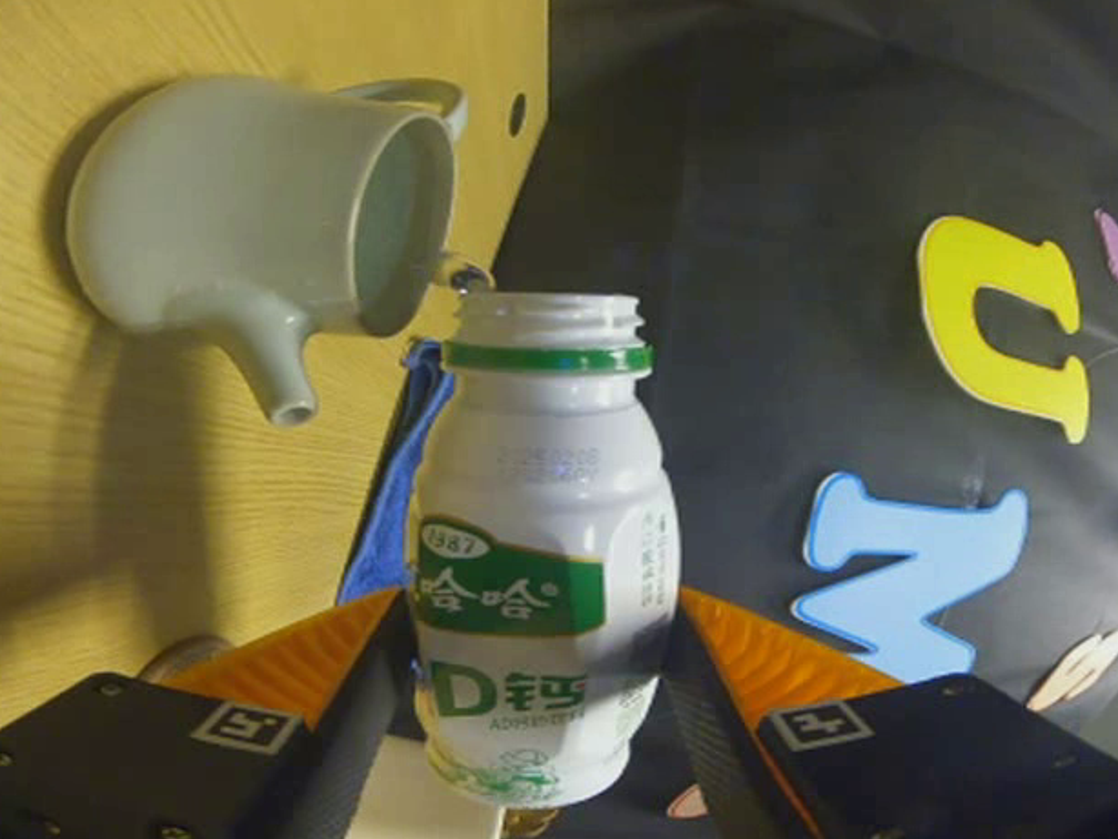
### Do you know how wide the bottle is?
5.6cm

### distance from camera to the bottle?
10.7cm

